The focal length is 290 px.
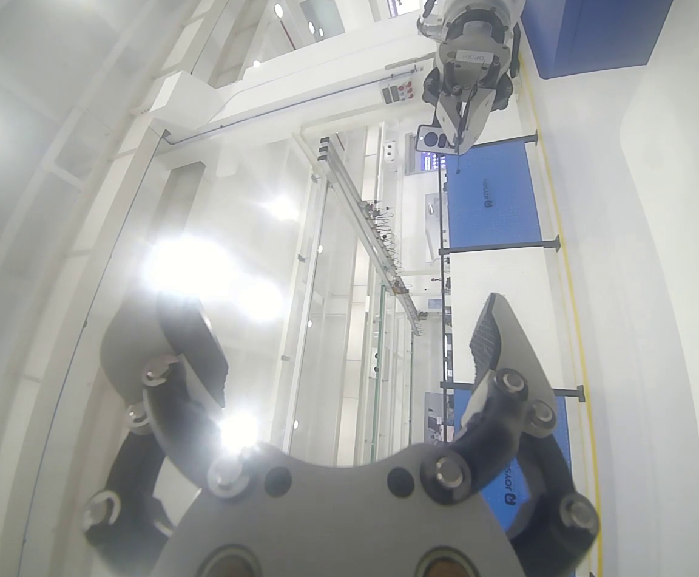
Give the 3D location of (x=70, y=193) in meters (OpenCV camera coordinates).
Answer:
(-4.362, -1.477, 4.175)

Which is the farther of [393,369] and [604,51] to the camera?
[393,369]

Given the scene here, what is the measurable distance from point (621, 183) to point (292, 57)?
5.050 metres

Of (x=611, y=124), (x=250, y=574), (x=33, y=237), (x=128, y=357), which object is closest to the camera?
(x=250, y=574)

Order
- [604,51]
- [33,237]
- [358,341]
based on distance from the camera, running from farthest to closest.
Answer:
[358,341] → [33,237] → [604,51]

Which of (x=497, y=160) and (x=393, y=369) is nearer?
(x=497, y=160)

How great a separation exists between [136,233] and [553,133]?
616.2 centimetres

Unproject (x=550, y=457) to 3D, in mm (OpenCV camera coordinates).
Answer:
(52, 44, 74)

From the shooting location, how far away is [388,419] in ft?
20.255

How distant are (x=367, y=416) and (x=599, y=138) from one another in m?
5.742

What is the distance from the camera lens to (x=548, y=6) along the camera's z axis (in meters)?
0.537

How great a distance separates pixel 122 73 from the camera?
14.232 ft

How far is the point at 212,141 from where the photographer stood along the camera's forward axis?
502.5 centimetres

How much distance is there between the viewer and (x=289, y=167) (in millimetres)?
5642

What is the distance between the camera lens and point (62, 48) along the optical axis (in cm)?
350.0

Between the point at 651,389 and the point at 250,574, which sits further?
the point at 651,389

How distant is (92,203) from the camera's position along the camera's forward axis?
14.497 ft

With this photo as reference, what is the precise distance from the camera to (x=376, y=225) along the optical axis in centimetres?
608.4

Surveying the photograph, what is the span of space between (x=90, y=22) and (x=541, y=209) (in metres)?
6.780

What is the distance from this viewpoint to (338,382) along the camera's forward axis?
5.804 meters

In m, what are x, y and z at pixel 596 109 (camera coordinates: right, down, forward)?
(1.813, -1.303, 1.985)

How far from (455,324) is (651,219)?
2.613m

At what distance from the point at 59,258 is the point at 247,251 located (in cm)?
283.6
